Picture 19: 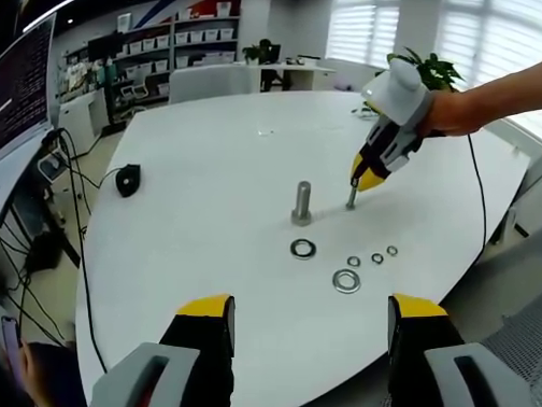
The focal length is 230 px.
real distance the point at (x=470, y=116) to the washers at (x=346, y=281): 273 mm
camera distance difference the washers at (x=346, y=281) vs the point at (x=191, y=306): 171 mm
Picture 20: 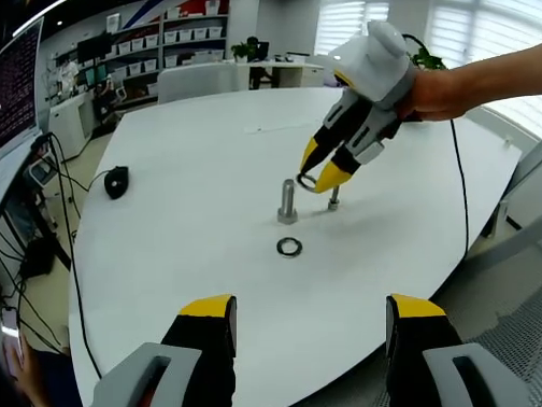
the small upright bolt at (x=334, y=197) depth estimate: 371 mm
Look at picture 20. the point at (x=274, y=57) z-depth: 2994 mm
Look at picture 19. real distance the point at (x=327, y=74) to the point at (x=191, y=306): 3301 mm
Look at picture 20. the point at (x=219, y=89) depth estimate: 1050 mm
